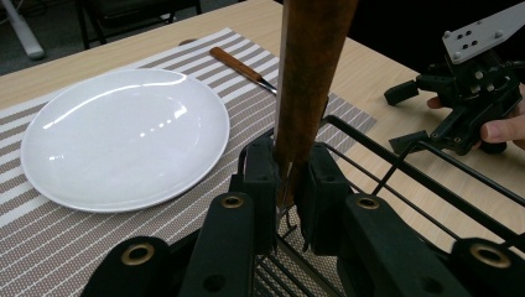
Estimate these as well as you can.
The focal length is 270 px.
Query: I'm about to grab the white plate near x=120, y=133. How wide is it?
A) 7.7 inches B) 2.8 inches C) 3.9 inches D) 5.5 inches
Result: A
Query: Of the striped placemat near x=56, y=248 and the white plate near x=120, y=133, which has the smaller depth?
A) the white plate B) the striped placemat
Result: B
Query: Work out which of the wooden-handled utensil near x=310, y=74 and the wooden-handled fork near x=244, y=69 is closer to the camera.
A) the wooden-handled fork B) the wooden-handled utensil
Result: B
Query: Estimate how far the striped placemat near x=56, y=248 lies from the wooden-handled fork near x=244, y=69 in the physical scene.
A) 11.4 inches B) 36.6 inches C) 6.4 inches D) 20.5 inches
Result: A
